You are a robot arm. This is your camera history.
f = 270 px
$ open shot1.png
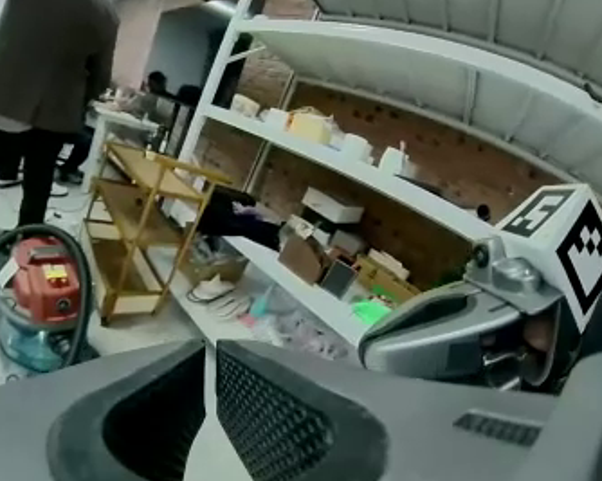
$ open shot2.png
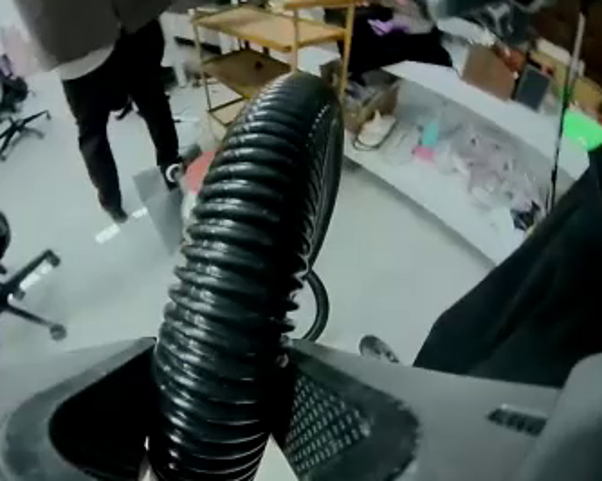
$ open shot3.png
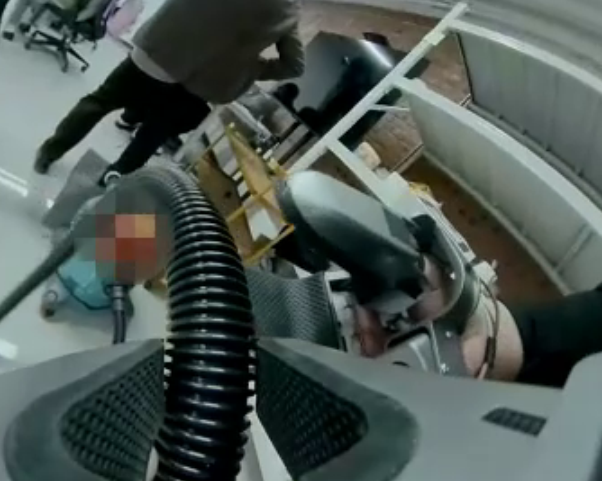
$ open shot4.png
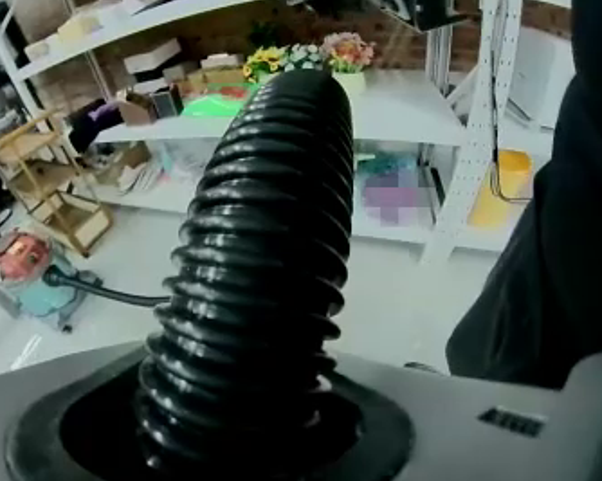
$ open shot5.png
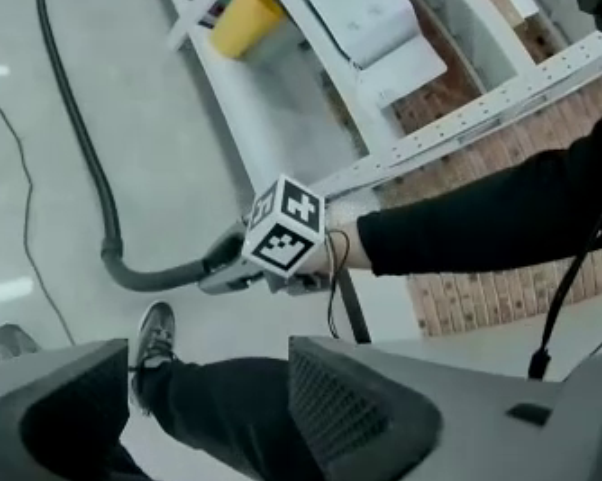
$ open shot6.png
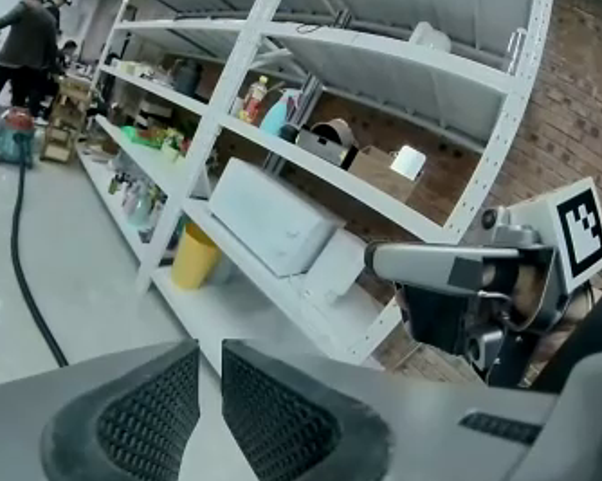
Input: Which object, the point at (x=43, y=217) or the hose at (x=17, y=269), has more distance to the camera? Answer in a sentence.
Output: I'd go with the point at (x=43, y=217).
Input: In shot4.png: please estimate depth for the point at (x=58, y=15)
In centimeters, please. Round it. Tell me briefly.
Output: 99 cm from the camera.
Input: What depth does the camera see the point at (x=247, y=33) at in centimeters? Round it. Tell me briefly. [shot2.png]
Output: Maybe 73 cm.
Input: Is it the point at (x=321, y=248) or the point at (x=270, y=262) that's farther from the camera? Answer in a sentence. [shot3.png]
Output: The point at (x=270, y=262) is farther.
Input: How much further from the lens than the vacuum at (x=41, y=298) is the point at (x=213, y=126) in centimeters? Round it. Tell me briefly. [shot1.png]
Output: Just about 146 cm.
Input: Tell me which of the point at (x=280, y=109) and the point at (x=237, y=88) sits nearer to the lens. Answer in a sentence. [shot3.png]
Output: The point at (x=237, y=88) sits closer.
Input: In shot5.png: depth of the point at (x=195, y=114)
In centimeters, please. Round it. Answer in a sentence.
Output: The point at (x=195, y=114) sits about 101 cm away.
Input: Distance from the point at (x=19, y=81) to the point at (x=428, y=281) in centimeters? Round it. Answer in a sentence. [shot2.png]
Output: They're about 289 cm apart.
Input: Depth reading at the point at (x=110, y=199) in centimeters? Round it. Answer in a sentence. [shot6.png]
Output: The depth is 158 cm.
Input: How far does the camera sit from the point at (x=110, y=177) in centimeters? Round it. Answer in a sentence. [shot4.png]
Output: It's roughly 129 cm from the lens.
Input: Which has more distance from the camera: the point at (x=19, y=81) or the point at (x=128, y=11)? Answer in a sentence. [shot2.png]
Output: The point at (x=19, y=81) is farther.
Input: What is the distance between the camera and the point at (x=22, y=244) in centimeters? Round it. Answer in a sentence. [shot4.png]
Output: That's 74 cm.
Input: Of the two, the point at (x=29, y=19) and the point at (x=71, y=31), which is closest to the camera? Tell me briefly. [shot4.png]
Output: The point at (x=71, y=31), by the look of it.
